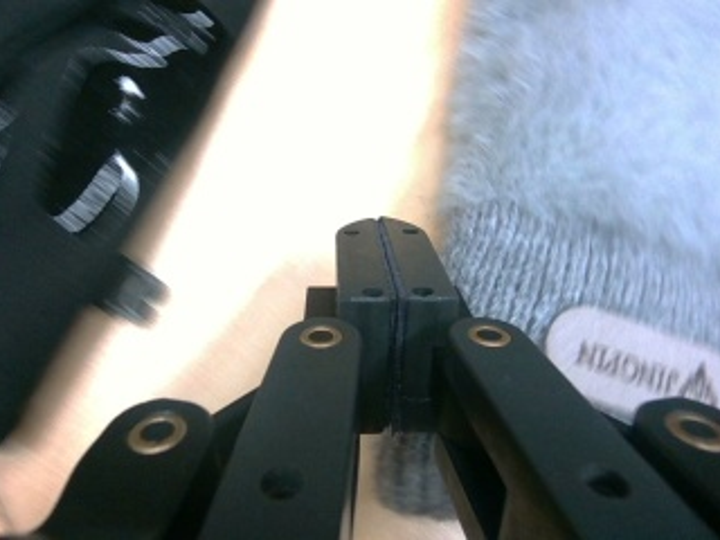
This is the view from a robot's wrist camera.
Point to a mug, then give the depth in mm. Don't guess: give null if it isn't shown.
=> null
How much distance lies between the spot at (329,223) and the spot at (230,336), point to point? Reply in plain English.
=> It comes to 38 millimetres.
